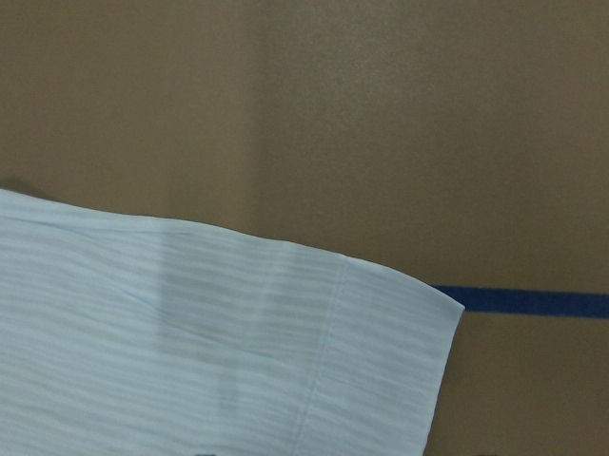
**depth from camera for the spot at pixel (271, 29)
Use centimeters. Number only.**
19.3

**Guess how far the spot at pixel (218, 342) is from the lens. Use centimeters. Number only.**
18.5

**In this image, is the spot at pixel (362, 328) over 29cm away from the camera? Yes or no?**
No

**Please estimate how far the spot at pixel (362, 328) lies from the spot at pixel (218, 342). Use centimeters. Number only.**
6.0

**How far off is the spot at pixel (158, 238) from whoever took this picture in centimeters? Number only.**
19.0

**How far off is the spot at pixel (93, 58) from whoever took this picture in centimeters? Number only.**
19.7

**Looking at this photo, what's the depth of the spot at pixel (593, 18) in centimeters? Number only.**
18.4

